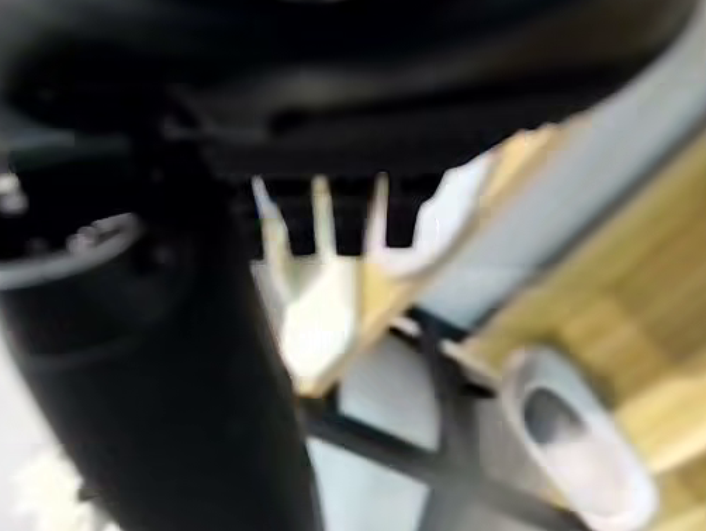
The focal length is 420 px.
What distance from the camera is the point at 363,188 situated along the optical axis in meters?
0.124

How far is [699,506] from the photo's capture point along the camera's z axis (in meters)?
0.539

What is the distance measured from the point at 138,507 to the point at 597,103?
96mm

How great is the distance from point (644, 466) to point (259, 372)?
526 millimetres

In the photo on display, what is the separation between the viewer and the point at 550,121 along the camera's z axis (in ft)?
0.208

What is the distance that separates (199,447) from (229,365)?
0.047ft

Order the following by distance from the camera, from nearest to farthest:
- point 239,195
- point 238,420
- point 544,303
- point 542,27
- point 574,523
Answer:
point 542,27 < point 238,420 < point 239,195 < point 574,523 < point 544,303

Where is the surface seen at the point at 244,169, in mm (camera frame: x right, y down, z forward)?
(-18, -16, 69)

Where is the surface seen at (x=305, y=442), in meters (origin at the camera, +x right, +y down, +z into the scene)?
(-0.011, 0.039, 0.095)

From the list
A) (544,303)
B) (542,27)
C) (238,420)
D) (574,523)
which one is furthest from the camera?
(544,303)

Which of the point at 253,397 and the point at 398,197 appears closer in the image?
the point at 253,397

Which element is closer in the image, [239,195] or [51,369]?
[51,369]

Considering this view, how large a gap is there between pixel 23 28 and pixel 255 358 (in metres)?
0.054

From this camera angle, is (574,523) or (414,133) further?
(574,523)

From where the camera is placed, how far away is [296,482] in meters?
0.086

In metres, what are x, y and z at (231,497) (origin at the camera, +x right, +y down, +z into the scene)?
(-0.022, 0.041, 0.076)

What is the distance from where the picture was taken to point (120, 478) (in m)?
0.067

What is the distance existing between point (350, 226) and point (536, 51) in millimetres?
93

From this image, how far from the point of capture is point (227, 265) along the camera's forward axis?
0.066m

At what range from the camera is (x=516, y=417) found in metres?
0.535

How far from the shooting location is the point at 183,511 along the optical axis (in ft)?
0.242

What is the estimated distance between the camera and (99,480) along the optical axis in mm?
68

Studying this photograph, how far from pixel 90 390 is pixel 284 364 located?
0.115 ft
